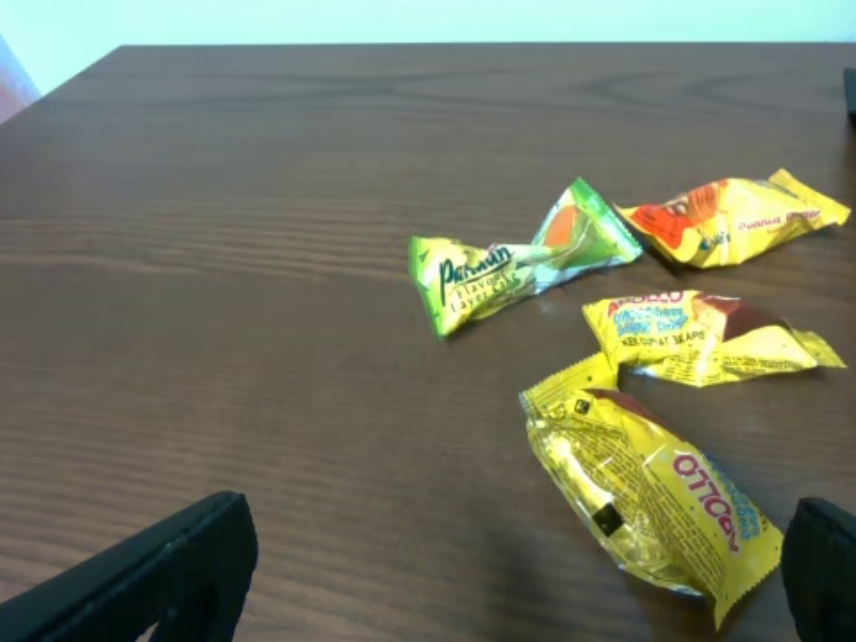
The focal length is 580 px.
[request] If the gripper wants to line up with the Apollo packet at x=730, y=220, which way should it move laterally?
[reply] Right
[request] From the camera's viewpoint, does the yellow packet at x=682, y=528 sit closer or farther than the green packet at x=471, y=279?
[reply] Closer
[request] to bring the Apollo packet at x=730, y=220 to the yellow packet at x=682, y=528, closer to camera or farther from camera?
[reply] Closer
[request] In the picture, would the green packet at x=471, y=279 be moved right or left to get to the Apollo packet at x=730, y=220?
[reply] Right
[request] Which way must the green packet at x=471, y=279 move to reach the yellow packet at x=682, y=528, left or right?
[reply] Right
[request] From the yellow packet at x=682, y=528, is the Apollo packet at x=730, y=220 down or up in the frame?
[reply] Up
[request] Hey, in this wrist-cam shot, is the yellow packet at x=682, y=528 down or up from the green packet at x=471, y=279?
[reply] Down
